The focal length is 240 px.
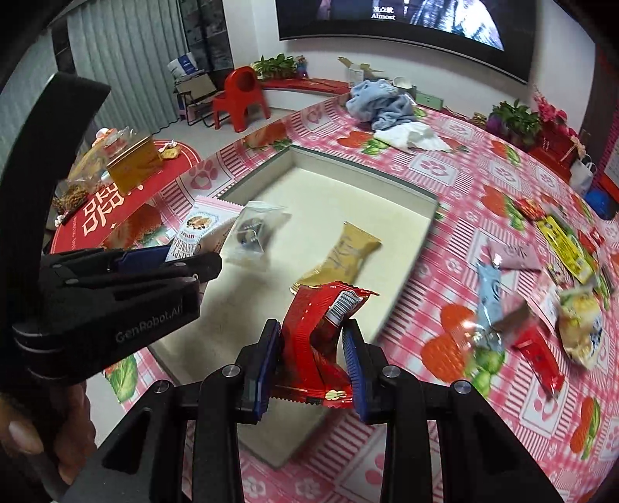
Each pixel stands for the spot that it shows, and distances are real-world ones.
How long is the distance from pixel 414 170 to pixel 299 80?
193.7 cm

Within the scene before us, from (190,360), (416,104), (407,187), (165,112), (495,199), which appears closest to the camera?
(190,360)

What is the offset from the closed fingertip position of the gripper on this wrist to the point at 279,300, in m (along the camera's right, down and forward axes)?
(-0.030, -0.005, 0.076)

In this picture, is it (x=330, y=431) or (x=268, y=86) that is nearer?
(x=330, y=431)

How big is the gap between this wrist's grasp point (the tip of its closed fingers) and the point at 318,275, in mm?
79

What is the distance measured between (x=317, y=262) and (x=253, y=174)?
0.459 feet

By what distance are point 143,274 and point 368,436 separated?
7.03 inches

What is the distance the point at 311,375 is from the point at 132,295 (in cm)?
7.8

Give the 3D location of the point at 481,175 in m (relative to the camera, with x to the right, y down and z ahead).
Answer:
(0.286, -0.150, 0.309)

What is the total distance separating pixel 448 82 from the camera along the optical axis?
1003 millimetres

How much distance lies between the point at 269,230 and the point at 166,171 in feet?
1.959

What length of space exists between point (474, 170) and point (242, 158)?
381mm

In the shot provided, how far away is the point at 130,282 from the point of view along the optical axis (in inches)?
3.26

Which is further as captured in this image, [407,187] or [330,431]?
[407,187]

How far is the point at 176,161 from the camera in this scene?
0.625 meters

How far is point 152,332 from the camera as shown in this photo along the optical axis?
70 millimetres

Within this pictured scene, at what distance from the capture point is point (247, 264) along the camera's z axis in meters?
0.229

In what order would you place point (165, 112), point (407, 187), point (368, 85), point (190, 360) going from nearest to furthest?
point (190, 360) → point (407, 187) → point (368, 85) → point (165, 112)

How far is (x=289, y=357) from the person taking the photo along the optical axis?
0.317 ft

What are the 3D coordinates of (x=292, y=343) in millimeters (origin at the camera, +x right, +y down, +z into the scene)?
(-9, 34, 99)

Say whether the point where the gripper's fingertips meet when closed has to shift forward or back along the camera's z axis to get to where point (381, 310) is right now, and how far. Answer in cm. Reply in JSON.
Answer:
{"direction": "forward", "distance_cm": 6.6}

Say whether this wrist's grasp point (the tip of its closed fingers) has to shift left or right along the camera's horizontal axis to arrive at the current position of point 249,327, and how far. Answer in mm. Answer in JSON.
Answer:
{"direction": "left", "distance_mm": 54}

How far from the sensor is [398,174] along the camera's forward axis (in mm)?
308

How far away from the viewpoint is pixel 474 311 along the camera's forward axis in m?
0.188

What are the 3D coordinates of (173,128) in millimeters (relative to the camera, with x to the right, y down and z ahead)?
(-1584, -1564, 2076)

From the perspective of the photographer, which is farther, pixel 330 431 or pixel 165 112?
pixel 165 112

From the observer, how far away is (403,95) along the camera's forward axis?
0.367m
